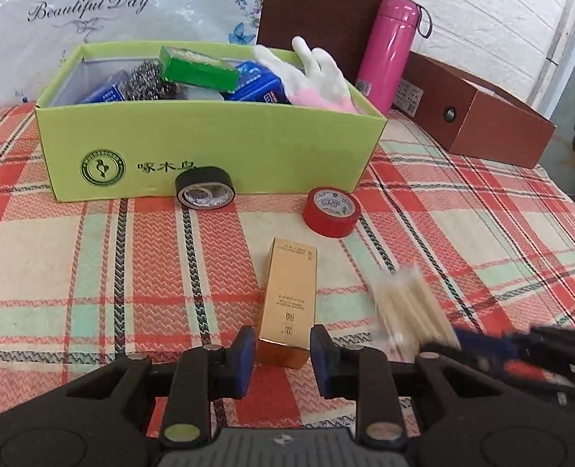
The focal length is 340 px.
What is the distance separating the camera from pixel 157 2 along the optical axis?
0.350m

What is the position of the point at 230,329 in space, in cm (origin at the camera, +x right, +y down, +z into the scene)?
(-3.4, 5.7, 19.6)

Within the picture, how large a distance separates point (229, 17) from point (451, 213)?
381mm

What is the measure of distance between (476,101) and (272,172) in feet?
1.080

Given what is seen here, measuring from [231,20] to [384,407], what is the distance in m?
0.480

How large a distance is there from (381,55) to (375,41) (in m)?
0.024

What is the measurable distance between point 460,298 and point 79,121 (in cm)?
32.4

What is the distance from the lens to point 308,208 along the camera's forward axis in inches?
11.11

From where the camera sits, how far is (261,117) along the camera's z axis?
241 millimetres

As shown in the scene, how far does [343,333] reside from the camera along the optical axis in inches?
8.38

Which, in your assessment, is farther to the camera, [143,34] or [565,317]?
[143,34]

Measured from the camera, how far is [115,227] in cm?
23.2

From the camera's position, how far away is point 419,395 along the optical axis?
0.088 metres

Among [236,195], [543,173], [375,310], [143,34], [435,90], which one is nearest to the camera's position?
[375,310]

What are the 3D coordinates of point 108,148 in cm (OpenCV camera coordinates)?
(-12.9, -6.3, 21.9)

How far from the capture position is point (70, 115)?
0.618 feet

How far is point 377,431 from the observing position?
5.9cm

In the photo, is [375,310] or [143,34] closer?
[375,310]

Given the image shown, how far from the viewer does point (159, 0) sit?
1.144ft

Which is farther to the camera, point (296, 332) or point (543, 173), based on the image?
point (543, 173)

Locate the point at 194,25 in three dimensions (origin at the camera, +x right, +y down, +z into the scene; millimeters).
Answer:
(-123, -283, 390)

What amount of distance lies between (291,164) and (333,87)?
10.8 centimetres

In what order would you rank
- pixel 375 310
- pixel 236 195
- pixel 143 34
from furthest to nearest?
pixel 143 34 > pixel 236 195 > pixel 375 310
